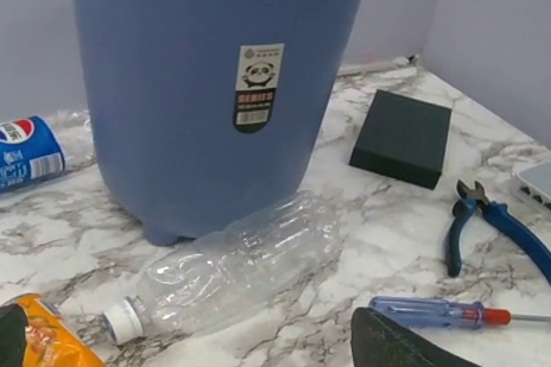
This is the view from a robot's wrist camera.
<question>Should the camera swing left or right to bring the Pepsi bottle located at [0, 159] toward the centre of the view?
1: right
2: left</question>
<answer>2</answer>
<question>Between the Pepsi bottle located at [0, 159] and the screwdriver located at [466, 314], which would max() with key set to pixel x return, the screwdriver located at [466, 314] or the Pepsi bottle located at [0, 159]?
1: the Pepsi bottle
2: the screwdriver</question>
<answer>2</answer>
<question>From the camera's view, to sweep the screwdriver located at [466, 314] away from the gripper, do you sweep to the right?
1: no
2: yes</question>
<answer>2</answer>
